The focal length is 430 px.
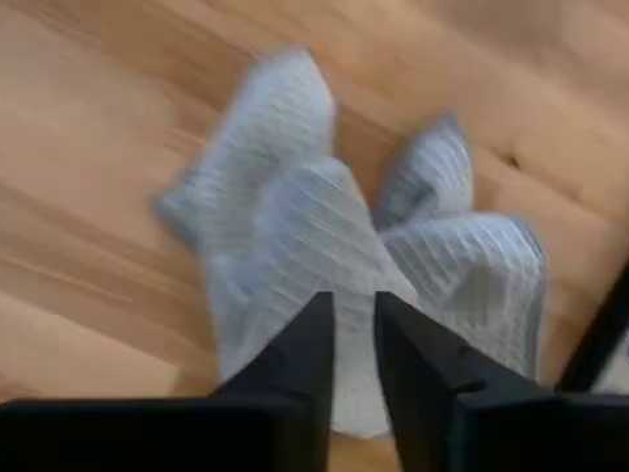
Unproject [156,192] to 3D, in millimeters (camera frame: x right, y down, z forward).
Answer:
(-81, -23, 219)

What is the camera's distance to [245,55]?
211mm

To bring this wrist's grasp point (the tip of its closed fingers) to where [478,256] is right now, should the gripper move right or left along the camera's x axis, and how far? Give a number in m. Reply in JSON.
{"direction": "right", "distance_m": 0.064}

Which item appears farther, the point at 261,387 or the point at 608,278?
the point at 608,278

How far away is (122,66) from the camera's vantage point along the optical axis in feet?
0.68

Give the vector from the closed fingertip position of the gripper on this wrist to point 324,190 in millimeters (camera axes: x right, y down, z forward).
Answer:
(-8, -35, 47)

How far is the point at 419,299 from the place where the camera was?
0.20 metres

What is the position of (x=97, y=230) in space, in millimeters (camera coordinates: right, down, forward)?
(-112, -3, 220)

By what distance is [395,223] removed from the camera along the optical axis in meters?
0.22

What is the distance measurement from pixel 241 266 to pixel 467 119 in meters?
0.14

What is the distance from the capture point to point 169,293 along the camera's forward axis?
0.23 metres

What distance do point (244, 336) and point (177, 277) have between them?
0.06 meters

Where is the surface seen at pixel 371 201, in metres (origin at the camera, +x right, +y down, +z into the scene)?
(0.030, -0.018, 0.227)

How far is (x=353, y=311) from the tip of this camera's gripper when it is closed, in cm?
6.2

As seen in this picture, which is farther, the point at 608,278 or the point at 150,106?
the point at 608,278

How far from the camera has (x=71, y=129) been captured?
0.21 metres

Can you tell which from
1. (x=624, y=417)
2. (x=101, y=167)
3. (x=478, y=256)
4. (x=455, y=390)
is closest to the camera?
(x=624, y=417)

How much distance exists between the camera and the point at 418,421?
0.07 m

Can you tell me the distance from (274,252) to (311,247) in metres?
0.01

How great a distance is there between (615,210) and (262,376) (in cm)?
25.0

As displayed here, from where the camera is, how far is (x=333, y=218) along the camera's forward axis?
15.8 centimetres

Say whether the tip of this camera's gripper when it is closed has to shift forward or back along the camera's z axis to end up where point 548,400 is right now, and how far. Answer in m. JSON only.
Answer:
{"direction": "back", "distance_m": 0.071}

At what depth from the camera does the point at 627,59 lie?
223 millimetres

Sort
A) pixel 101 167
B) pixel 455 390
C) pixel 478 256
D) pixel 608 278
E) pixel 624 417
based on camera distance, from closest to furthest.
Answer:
pixel 624 417, pixel 455 390, pixel 478 256, pixel 101 167, pixel 608 278

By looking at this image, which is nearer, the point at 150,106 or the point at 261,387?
the point at 261,387

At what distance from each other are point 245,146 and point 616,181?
0.20 meters

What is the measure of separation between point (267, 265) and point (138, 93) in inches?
4.54
